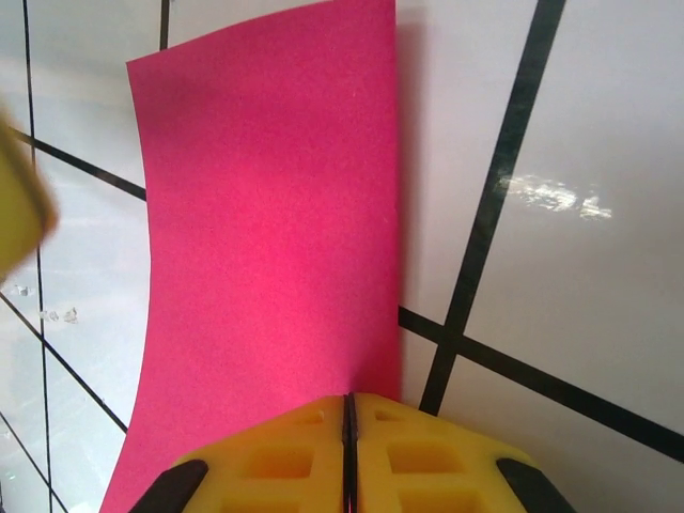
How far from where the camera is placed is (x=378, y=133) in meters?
0.08

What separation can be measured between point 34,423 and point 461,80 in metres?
0.30

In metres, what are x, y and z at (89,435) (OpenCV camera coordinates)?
(-0.119, 0.082, 0.197)

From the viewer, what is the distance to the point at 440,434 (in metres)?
0.07

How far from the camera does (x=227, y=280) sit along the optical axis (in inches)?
4.51

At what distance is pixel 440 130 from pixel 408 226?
0.02 m

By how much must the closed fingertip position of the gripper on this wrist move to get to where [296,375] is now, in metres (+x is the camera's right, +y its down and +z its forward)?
(-0.013, -0.006, 0.011)

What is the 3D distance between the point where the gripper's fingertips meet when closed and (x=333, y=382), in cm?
0.9

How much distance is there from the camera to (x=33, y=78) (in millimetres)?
173

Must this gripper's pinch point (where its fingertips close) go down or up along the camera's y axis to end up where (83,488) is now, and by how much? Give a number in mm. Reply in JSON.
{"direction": "down", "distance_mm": 82}

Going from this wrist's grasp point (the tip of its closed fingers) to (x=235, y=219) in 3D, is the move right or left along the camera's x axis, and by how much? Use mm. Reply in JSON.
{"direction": "left", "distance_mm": 29}

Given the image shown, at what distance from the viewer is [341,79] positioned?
8.2 cm

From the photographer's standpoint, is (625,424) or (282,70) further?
(282,70)

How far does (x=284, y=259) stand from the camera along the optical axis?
0.327ft

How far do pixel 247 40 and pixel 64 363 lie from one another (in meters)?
0.18

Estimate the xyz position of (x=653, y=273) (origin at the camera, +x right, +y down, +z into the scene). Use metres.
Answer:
(0.044, 0.002, 0.058)

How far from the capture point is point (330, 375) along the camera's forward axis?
0.320 feet

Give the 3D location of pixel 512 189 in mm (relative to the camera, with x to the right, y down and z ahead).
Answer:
(28, -12, 68)

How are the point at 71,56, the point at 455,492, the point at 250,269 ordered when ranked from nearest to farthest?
the point at 455,492, the point at 250,269, the point at 71,56

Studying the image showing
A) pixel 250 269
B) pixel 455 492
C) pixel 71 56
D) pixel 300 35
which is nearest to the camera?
pixel 455 492

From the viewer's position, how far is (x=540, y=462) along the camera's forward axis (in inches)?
2.83

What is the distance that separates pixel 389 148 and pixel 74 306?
169mm

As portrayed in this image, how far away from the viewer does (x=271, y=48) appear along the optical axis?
9.1 centimetres

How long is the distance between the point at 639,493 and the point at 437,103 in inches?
2.74

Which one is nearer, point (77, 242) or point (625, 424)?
point (625, 424)

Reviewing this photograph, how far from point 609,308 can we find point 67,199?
189mm

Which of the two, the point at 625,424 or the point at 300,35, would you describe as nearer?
the point at 625,424
